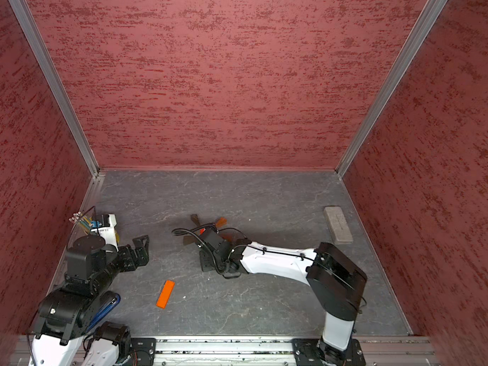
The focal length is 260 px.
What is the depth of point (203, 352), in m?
0.768
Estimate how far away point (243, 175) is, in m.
1.225
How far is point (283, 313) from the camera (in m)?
0.834
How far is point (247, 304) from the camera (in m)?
0.846
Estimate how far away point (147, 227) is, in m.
1.034
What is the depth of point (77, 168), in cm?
112.5
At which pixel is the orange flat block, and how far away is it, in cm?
(168, 288), 87.2 cm
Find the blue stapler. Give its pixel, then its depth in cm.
(100, 317), 80.7 cm
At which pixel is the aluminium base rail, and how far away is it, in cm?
(169, 350), 76.9 cm
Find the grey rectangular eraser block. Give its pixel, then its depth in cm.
(334, 214), 103.7 cm
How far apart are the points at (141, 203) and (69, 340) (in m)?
0.715
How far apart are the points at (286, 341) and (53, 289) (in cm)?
81.7
